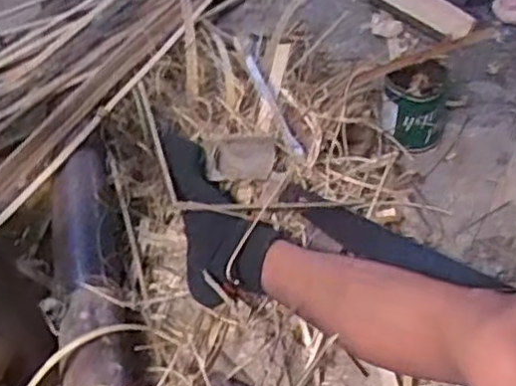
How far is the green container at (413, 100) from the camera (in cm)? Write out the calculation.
Endpoints: (413, 64), (413, 152)
Real size ≈ 13.8 cm
Size in the image = 152 - 64 = 88 px
Focal length ≈ 650 px
Distance = focal length × real size / size in the image = 650 × 13.8 / 88 = 101.9 cm
